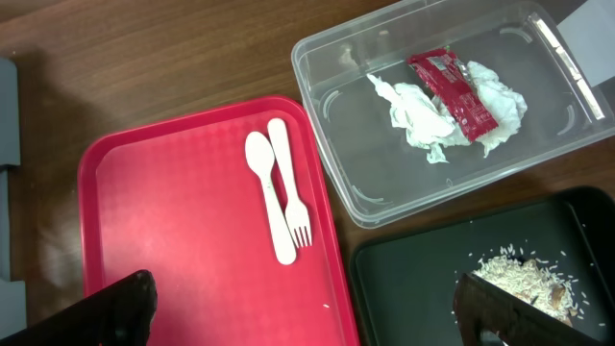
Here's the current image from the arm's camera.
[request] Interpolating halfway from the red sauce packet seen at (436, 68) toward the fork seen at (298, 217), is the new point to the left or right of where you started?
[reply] left
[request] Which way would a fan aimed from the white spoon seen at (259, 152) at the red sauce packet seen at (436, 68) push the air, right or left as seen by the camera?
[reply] right
